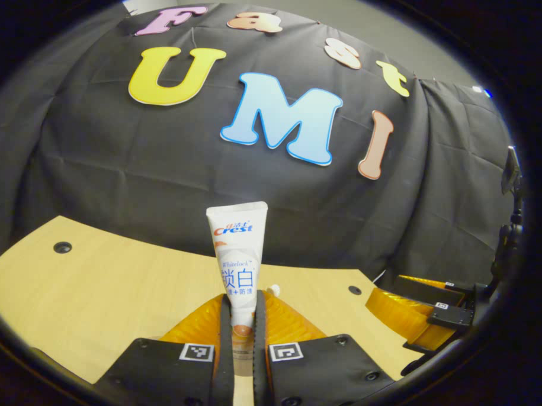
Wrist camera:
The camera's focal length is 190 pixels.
Work out how far the desk located at (100,297) is from the toothpaste located at (237,255). Use m. Answer in JSON.
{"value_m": 0.372}
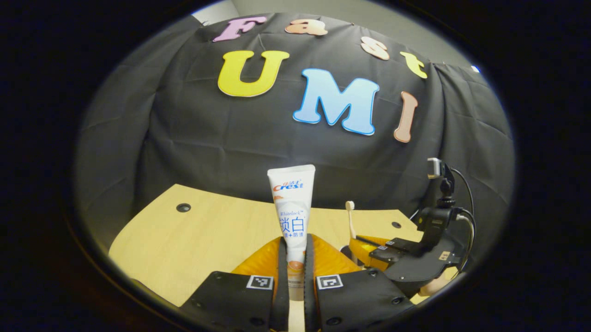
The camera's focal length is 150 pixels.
Work out how far the toothpaste located at (292,207) is from the worktop located at (208,230). Use m. Answer in JSON.
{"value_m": 0.414}
